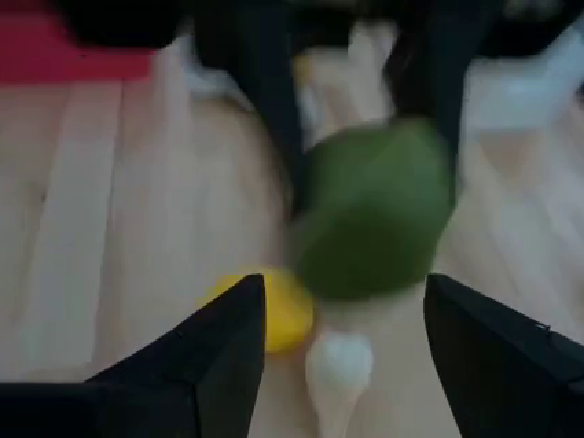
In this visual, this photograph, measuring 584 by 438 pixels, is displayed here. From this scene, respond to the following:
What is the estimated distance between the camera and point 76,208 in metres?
0.341

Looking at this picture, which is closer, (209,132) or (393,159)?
(393,159)

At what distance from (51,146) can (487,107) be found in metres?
0.395

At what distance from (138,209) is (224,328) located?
29.2cm

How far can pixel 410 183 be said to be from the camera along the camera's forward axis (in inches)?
3.86

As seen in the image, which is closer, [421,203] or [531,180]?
[421,203]

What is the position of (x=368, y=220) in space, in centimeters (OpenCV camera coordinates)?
(1.6, 0.0, 9.5)

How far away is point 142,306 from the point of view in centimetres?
29.8

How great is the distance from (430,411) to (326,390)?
74mm

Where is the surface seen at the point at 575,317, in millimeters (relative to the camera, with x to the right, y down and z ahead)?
(213, 75, 326)

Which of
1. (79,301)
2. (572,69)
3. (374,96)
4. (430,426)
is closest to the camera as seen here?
(430,426)

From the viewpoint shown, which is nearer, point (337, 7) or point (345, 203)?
point (345, 203)

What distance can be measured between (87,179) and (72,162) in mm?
23

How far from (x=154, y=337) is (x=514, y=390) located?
0.837 ft

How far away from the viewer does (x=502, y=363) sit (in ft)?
0.229

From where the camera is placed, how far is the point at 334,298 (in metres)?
0.101

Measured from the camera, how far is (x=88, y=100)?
41.6cm

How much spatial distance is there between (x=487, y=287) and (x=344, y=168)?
0.919 feet

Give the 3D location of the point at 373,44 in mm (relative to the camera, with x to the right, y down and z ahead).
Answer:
(98, -211, 535)

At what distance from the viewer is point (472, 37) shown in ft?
0.416

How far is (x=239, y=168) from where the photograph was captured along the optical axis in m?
0.384

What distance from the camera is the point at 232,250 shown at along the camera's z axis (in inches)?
13.09

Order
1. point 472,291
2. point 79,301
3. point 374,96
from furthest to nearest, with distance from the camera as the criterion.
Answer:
point 374,96 → point 79,301 → point 472,291
